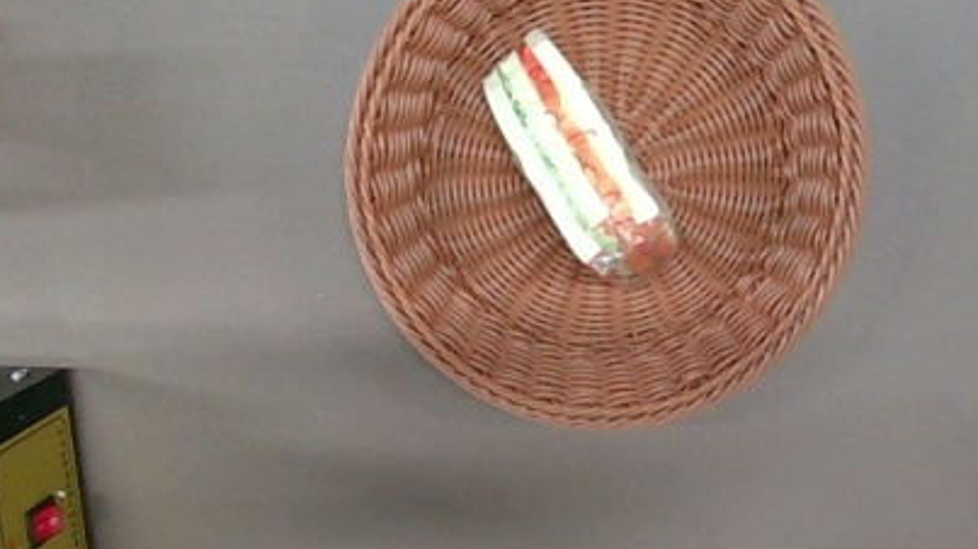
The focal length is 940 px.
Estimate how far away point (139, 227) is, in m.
0.59
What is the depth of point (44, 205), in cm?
59.0
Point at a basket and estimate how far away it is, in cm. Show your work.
Pixel: (714, 61)
Edges: (348, 160), (865, 160)
Size in pixels = 865 - 348 = 517 px
Actual size ≈ 29.0 cm
Distance = focal length * actual size / size in pixels = 940 * 29.0 / 517 = 52.7 cm
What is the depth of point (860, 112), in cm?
51.6
